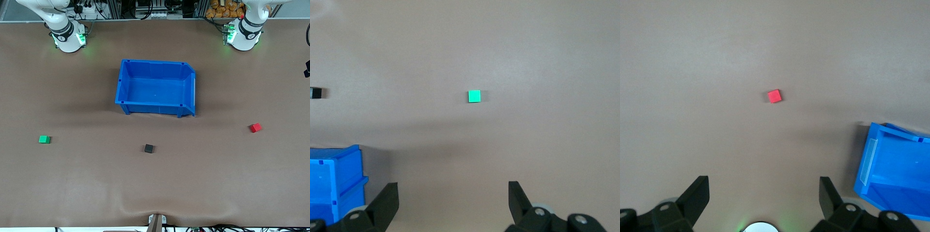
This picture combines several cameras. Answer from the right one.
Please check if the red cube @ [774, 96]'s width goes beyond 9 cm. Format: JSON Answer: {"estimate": false}
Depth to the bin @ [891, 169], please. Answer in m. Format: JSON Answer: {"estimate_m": 0.652}
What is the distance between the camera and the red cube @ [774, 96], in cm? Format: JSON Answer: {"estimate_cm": 58.5}
